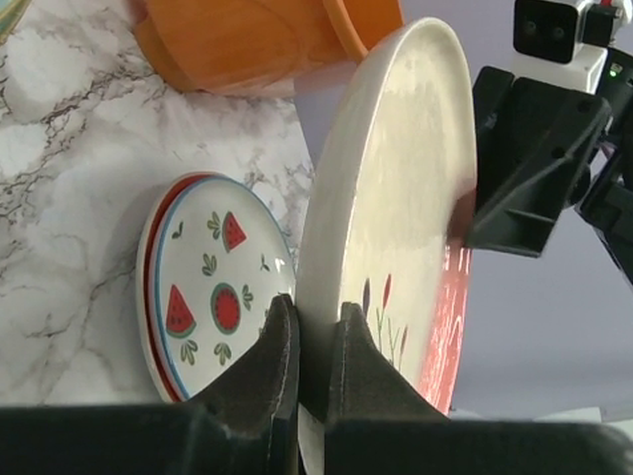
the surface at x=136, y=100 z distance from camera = 15.8 inches
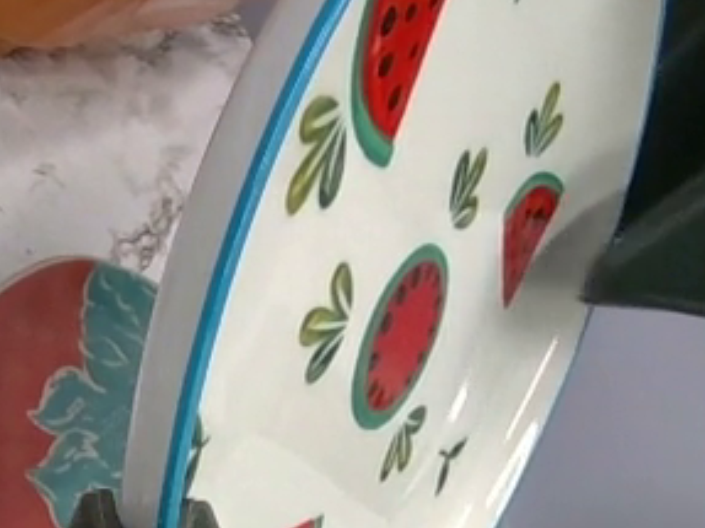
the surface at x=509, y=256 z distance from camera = 10.2 inches
